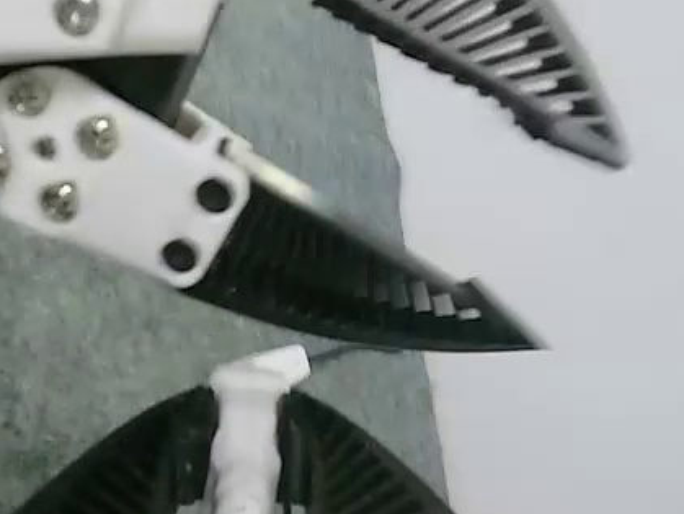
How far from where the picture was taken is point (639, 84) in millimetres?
499

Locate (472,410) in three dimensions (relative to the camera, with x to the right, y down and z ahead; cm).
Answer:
(9.6, 11.3, 54.5)

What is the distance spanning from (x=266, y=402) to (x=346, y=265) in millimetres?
30

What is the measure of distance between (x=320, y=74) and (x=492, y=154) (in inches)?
5.53

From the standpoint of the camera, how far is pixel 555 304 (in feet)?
1.695

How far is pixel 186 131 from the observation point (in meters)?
0.119

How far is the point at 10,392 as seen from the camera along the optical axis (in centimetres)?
30.3

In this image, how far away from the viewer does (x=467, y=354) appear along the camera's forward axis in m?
0.553

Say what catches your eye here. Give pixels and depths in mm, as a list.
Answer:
- small white plug (240, 482): 110 mm

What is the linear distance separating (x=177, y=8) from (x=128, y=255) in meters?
0.035

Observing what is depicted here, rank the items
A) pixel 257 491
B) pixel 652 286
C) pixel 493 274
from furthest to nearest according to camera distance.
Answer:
pixel 493 274
pixel 652 286
pixel 257 491

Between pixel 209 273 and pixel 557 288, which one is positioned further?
pixel 557 288

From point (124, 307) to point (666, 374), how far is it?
331 mm

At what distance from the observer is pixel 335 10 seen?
0.364 ft

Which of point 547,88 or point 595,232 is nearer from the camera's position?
point 547,88

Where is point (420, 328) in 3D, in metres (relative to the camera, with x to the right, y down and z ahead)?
(0.013, 0.012, 0.127)

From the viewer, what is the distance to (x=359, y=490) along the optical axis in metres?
0.104

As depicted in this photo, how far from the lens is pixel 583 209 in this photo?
51.2cm
